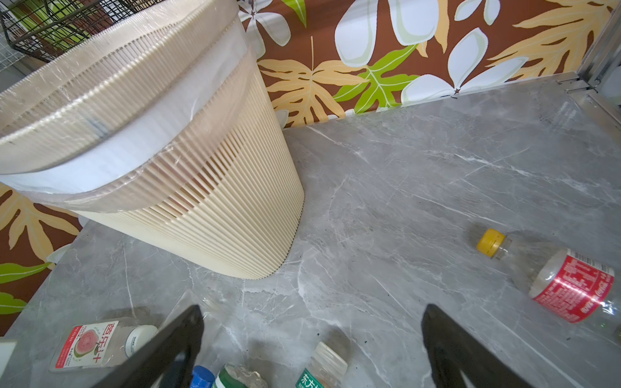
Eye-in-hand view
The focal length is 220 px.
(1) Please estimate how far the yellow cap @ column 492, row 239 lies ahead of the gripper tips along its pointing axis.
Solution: ~14.4 centimeters.
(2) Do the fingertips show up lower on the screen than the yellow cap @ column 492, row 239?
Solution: Yes.
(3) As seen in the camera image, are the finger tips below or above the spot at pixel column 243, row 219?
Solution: Below.
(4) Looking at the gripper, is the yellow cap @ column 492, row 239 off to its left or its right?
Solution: Right.
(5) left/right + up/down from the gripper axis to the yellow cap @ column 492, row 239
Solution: Right 21.2 centimeters; down 7.0 centimeters.
